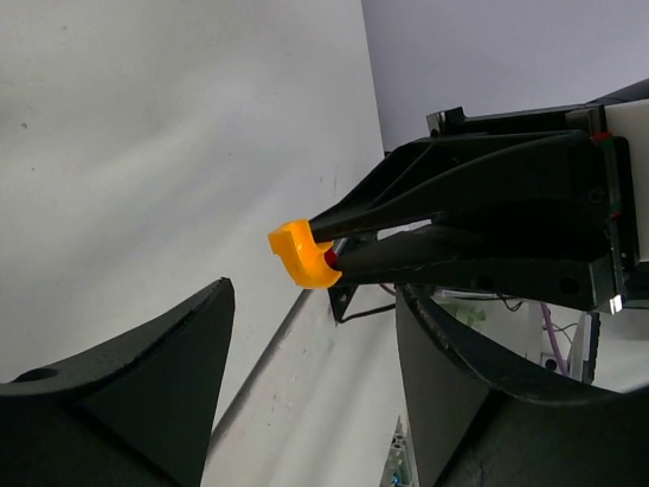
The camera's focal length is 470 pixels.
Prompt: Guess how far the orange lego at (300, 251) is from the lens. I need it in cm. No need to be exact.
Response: 18cm

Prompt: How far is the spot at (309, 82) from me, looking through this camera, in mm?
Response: 552mm

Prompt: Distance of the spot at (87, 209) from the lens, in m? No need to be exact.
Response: 0.28m

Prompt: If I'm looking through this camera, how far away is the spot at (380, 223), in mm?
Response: 192mm

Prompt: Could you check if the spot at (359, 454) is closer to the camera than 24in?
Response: no

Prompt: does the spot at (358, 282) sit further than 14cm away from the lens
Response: yes

